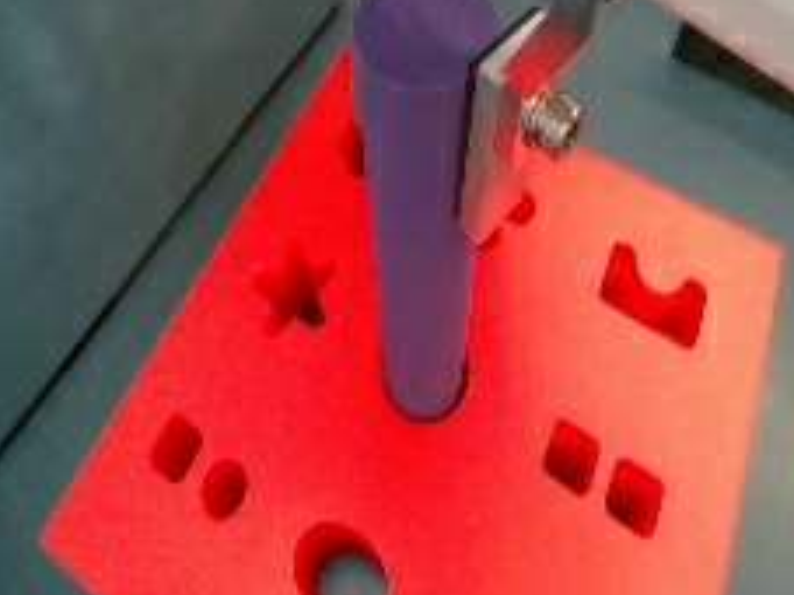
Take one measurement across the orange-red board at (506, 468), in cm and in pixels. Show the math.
Real size ≈ 23.3 cm
Edges: (166, 337), (730, 555)
Size in the image = sqrt((730 - 166)^2 + (555 - 337)^2) = 605 px
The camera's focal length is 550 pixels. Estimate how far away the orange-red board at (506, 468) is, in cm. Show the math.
Distance = focal length * real size / size in the image = 550 * 23.3 / 605 = 21.2 cm
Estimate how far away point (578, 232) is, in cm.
25.1
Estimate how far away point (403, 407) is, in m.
0.218
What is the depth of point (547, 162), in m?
0.267
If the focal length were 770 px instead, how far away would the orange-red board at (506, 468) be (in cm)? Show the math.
Distance = focal length * real size / size in the image = 770 * 23.3 / 605 = 29.7 cm
